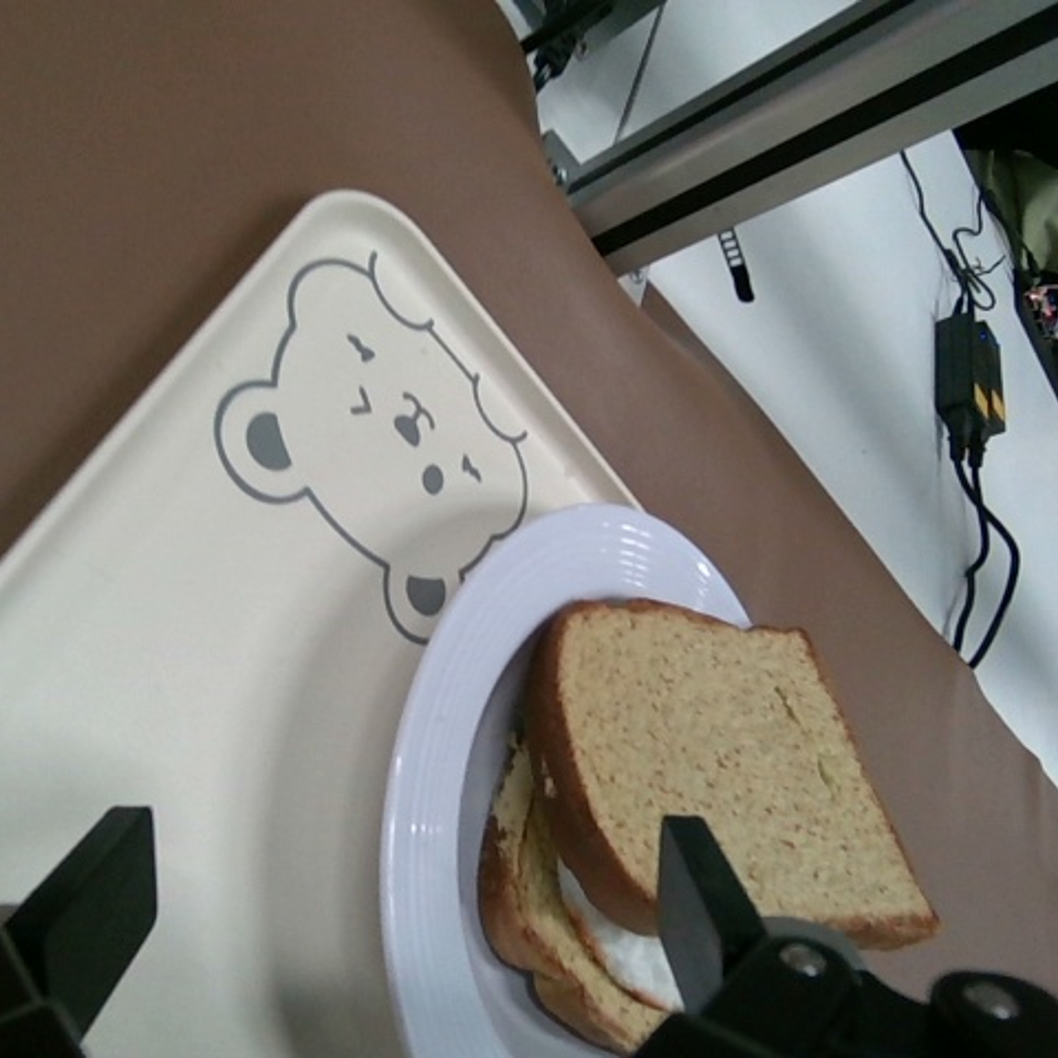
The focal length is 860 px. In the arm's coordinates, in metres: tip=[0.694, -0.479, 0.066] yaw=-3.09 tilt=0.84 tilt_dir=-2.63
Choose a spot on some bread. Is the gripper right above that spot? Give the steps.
Bread: pixel (664, 710)
Spot straight below the gripper: (224, 840)
Offset right in the picture ≈ 0.122 m
Offset up in the picture ≈ 0.032 m
Picture right, in the arm's axes = (cos(yaw), sin(yaw)) = (cos(-3.09), sin(-3.09)) = (-0.999, -0.052)
Picture up, in the arm's axes = (-sin(yaw), cos(yaw)) = (0.052, -0.999)
Move = offset right × picture right + offset up × picture up = 0.122 × (-0.999, -0.052) + 0.032 × (0.052, -0.999) = (-0.120, -0.038) m
Goal = tip + move = (0.694, -0.479) + (-0.120, -0.038) = (0.574, -0.517) m
Length of the move = √((-0.120)² + (-0.038)²) = 0.126 m
Lined up (within 0.02 m)? 0.126 ≥ 0.02, so no
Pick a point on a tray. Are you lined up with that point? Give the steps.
Tray: pixel (195, 644)
Spot straight below the gripper: (224, 840)
Offset right in the picture ≈ -0.012 m
Offset up in the picture ≈ 0.049 m
Picture right, in the arm's axes = (cos(yaw), sin(yaw)) = (cos(-3.09), sin(-3.09)) = (-0.999, -0.052)
Picture up, in the arm's axes = (-sin(yaw), cos(yaw)) = (0.052, -0.999)
Move = offset right × picture right + offset up × picture up = -0.012 × (-0.999, -0.052) + 0.049 × (0.052, -0.999) = (0.015, -0.048) m
Goal = tip + move = (0.694, -0.479) + (0.015, -0.048) = (0.709, -0.527) m
Length of the move = √(0.015² + (-0.048)²) = 0.050 m
Lined up (within 0.02 m)? 0.050 ≥ 0.02, so no
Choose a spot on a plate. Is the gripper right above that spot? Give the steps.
Plate: pixel (463, 1003)
Spot straight below the gripper: (224, 840)
Offset right in the picture ≈ 0.049 m
Offset up in the picture ≈ -0.042 m
Picture right, in the arm's axes = (cos(yaw), sin(yaw)) = (cos(-3.09), sin(-3.09)) = (-0.999, -0.052)
Picture up, in the arm's axes = (-sin(yaw), cos(yaw)) = (0.052, -0.999)
Move = offset right × picture right + offset up × picture up = 0.049 × (-0.999, -0.052) + (-0.042) × (0.052, -0.999) = (-0.051, 0.039) m
Goal = tip + move = (0.694, -0.479) + (-0.051, 0.039) = (0.643, -0.440) m
Length of the move = √((-0.051)² + 0.039²) = 0.064 m
Lined up (within 0.02 m)? 0.064 ≥ 0.02, so no
